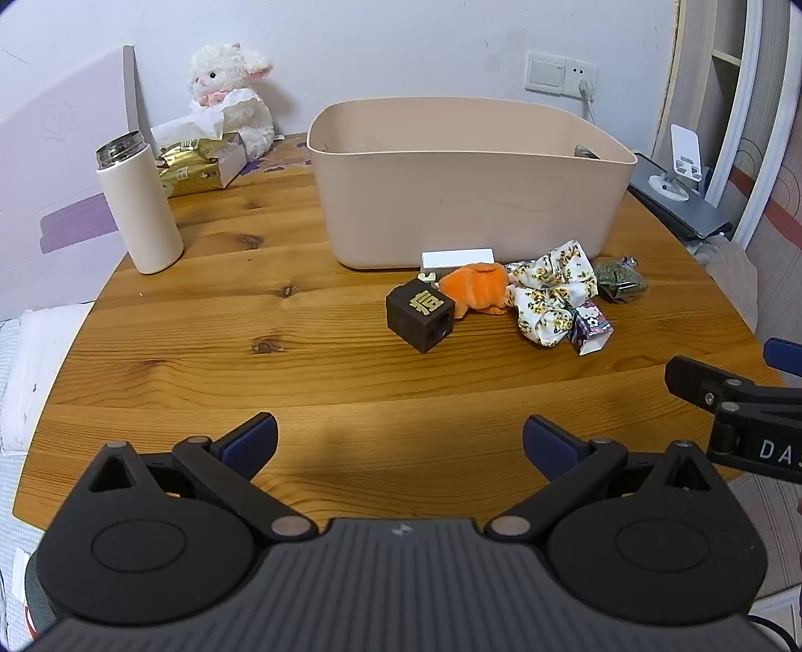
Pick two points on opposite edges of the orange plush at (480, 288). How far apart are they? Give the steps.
Actual span ≈ 4.8 cm
Edges: (443, 293), (505, 286)
Apparent span = √((505 − 443)² + (293 − 286)²) = 62 px
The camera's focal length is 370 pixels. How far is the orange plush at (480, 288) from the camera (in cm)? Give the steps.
Depth = focal length × actual span ÷ apparent span = 370 × 4.8 ÷ 62 = 28.6 cm
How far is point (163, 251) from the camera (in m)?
0.34
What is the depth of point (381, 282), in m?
0.32
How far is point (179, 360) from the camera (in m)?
0.26
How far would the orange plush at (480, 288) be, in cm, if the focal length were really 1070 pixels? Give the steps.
Depth = focal length × actual span ÷ apparent span = 1070 × 4.8 ÷ 62 = 82.8 cm
